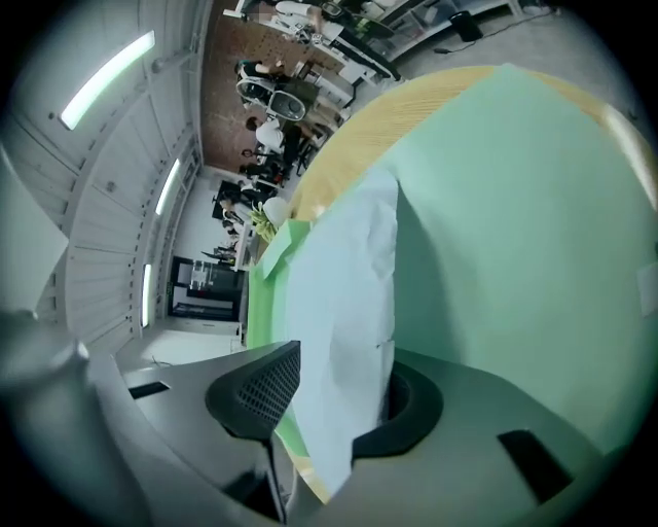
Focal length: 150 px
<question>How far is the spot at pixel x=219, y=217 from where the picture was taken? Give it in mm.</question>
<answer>~3831 mm.</answer>
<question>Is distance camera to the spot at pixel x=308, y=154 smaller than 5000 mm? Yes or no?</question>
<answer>Yes.</answer>
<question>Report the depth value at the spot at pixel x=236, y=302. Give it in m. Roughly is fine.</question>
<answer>~4.54 m.</answer>
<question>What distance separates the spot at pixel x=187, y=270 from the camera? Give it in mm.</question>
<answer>~3636 mm.</answer>
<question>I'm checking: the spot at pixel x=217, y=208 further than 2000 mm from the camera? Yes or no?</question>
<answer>Yes.</answer>
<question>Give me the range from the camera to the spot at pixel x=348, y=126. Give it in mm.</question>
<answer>~187 mm.</answer>
